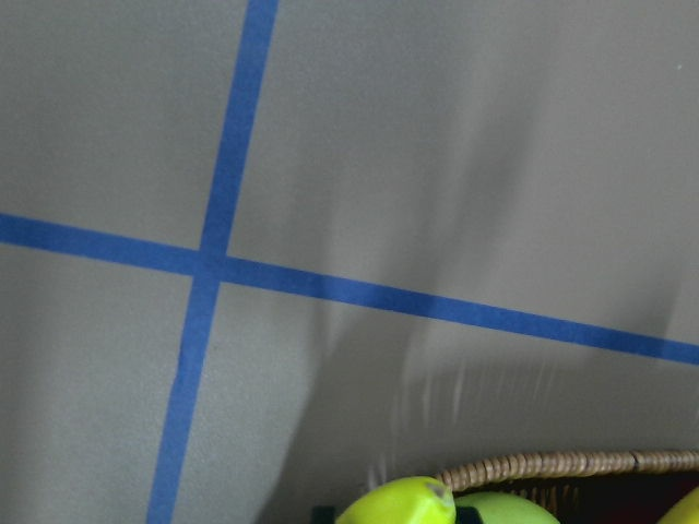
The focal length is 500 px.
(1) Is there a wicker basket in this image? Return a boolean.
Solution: True
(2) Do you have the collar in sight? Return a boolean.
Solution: False
